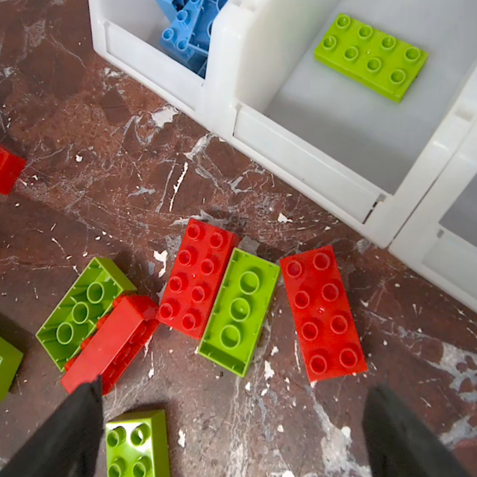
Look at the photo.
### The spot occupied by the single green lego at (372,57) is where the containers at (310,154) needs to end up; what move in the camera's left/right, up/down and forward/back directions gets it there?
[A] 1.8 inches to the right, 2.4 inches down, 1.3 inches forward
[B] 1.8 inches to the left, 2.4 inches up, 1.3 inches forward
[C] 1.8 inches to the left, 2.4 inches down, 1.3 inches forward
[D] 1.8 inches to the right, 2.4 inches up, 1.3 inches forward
[D]

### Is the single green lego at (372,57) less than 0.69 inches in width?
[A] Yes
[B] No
[B]

